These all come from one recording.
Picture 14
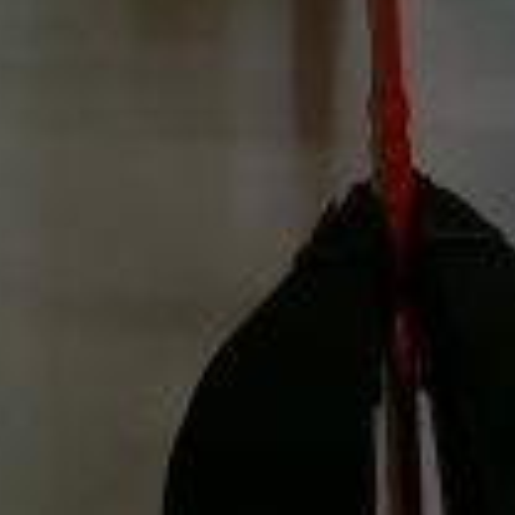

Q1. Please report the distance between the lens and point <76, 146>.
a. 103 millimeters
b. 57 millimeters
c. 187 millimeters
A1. c

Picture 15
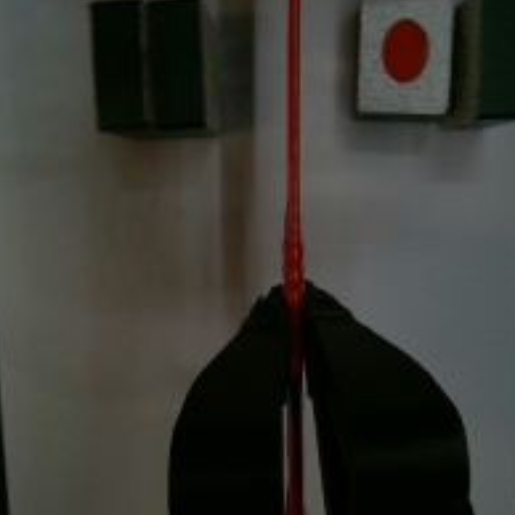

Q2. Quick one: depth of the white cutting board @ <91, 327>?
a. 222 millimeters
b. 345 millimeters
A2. a

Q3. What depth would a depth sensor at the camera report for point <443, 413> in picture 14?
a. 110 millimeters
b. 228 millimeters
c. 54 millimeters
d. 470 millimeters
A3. a

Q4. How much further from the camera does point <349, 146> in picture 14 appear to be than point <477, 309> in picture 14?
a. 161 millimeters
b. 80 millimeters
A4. b

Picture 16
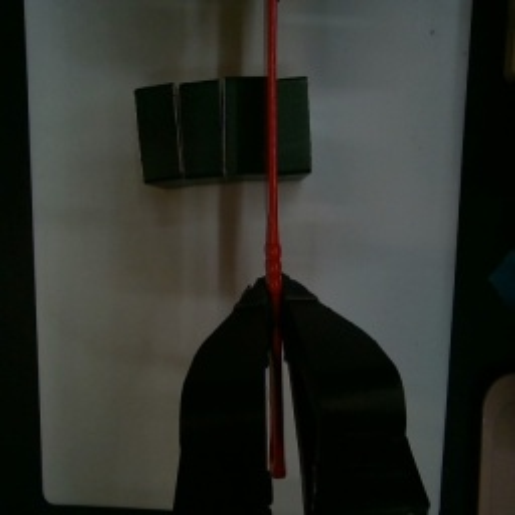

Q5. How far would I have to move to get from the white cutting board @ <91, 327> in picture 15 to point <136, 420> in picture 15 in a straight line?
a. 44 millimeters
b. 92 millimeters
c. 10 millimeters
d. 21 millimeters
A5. a

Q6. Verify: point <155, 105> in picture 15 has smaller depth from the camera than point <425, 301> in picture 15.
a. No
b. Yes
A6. b

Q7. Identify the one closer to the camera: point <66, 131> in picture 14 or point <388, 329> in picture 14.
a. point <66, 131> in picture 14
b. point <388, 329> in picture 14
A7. b

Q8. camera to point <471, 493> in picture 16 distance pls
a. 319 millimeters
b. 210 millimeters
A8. b

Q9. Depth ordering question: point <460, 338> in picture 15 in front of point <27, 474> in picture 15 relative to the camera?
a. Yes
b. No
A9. a

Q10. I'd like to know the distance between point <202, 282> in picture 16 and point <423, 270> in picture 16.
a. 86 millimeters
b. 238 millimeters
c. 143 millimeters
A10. c

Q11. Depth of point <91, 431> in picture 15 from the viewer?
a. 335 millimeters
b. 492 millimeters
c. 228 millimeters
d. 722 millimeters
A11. c

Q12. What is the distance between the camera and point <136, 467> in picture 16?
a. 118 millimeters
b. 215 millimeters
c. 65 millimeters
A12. b

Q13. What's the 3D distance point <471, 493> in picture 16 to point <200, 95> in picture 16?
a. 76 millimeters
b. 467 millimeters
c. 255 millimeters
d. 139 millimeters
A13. c

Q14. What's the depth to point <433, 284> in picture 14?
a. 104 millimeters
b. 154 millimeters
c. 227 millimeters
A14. a

